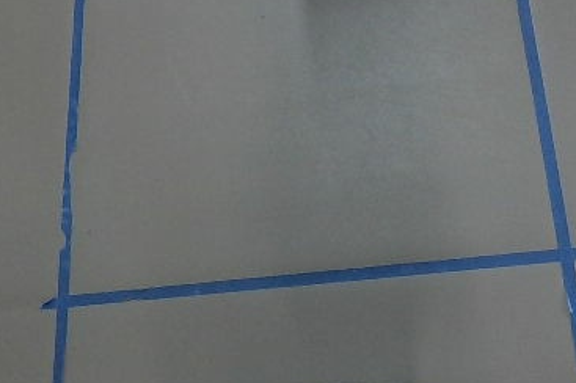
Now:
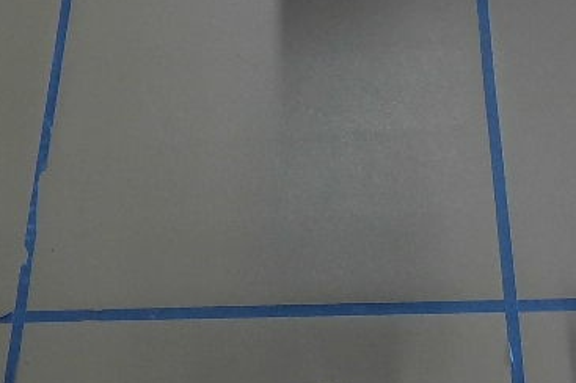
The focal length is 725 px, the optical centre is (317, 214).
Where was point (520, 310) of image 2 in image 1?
[575, 258]
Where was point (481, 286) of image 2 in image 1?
[532, 236]
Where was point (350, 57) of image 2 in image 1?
[378, 9]
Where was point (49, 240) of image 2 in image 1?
[85, 222]
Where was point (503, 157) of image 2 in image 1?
[546, 101]
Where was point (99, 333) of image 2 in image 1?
[144, 312]
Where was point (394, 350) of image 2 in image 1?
[447, 309]
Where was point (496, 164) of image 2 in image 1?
[540, 108]
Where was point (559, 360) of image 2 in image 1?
out of view
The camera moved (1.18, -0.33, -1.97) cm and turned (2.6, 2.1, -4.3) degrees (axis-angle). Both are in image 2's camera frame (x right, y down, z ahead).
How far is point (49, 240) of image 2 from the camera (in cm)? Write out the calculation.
In image 1: (85, 222)
Lens distortion: small
Corrected for the turn = (85, 222) rotated by (-2.6, -2.1, 4.3) degrees = (54, 237)
Disparity in x = 54 - 49 = 5 px, too small to triangulate
Depth by eye ≈ 62.9 cm
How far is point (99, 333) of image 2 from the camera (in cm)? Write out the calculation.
In image 1: (144, 312)
Lens distortion: small
Corrected for the turn = (144, 312) rotated by (-2.6, -2.1, 4.3) degrees = (106, 332)
Disparity in x = 106 - 99 = 7 px, too small to triangulate
Depth by eye ≈ 59.7 cm
